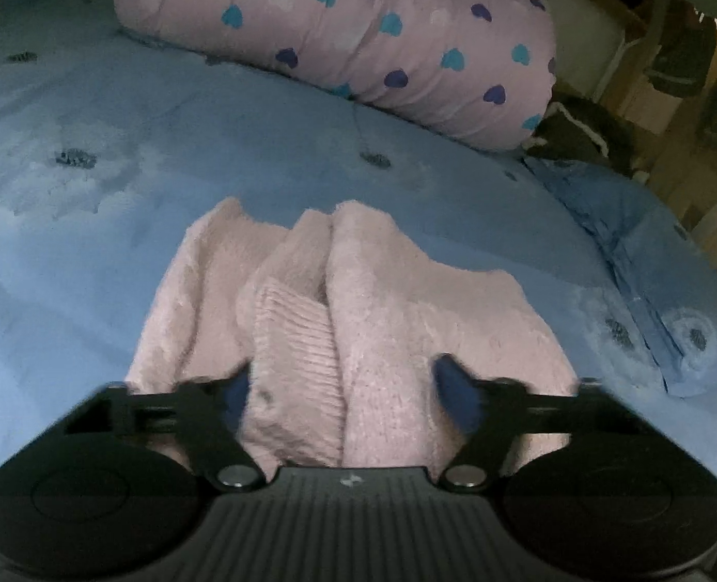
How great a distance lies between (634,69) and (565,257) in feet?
3.60

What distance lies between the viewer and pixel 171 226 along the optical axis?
0.24m

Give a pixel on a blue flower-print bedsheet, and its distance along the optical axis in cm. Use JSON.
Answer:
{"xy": [96, 235], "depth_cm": 20.7}

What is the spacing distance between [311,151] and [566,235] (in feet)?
1.45

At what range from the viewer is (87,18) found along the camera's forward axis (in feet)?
1.86

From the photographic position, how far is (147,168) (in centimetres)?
27.8

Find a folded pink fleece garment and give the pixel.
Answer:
[354, 319]

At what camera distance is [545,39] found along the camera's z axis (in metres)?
0.57

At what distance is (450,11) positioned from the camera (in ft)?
1.72

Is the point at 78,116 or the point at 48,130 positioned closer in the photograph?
the point at 48,130

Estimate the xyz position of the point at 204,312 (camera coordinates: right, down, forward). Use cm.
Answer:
(-7.1, 1.0, 16.8)

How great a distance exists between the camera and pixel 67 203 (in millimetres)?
212

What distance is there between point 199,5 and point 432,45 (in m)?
0.40

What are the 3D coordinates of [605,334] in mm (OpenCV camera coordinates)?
(281, 52, 376)

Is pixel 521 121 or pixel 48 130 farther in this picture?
pixel 521 121

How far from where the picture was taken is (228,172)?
0.32 m

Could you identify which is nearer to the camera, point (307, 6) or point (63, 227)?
point (63, 227)

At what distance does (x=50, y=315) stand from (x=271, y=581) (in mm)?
194

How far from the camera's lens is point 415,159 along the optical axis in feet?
1.83
